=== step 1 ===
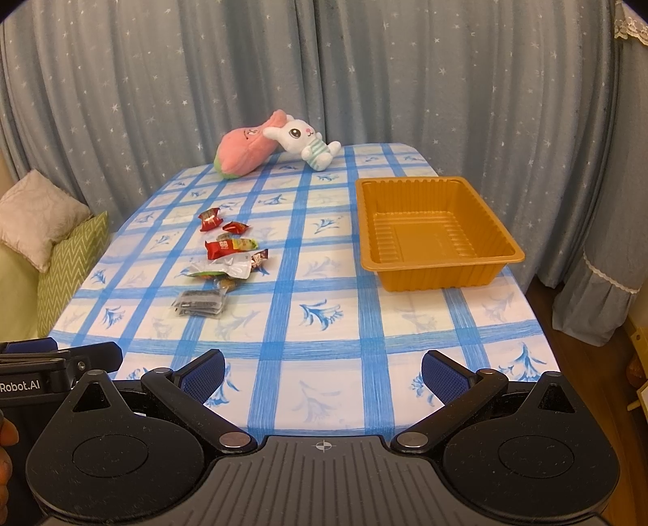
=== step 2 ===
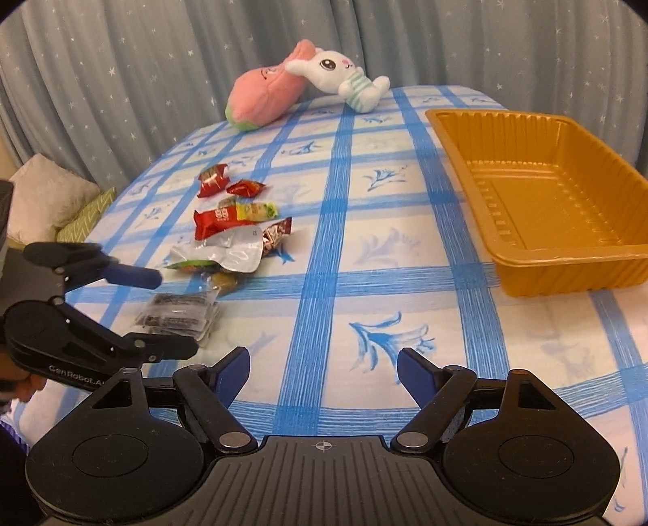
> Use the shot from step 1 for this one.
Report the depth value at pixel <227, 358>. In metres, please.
The depth is 0.35 meters.
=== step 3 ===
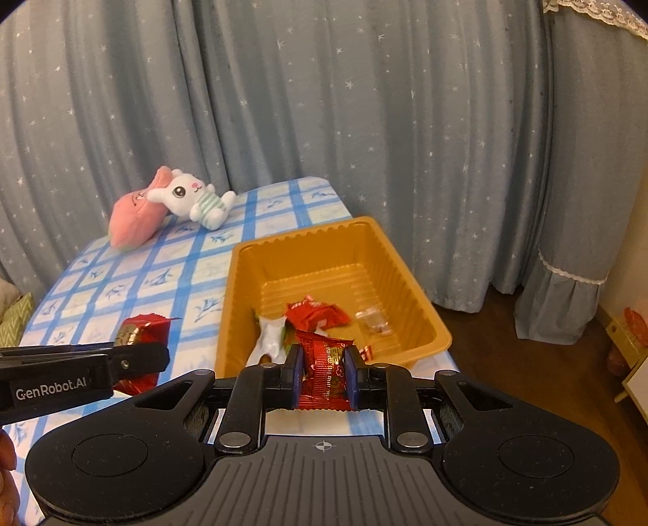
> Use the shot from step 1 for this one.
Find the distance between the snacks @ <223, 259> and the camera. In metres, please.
Roughly 0.46 meters from the viewpoint.
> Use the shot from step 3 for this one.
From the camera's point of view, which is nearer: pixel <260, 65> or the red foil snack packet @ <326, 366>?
It looks like the red foil snack packet @ <326, 366> is nearer.
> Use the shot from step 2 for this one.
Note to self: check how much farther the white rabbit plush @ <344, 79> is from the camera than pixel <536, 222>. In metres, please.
Close to 0.24 meters.
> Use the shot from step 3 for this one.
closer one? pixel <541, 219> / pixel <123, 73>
Pixel <123, 73> is closer to the camera.
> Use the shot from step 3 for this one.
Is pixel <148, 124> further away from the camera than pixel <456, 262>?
nope
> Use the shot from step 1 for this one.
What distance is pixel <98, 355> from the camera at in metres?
Around 0.14 meters.
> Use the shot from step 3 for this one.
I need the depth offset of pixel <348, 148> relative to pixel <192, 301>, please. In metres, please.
Pixel <348, 148> sits 0.41 meters further back.
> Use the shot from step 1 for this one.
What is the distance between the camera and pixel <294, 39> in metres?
It's roughly 0.69 meters from the lens.
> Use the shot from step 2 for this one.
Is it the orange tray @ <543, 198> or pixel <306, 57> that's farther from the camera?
That would be pixel <306, 57>.
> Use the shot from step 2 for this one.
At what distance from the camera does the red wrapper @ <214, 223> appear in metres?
0.29 meters or so.
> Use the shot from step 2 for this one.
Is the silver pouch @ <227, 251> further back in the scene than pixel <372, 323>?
yep
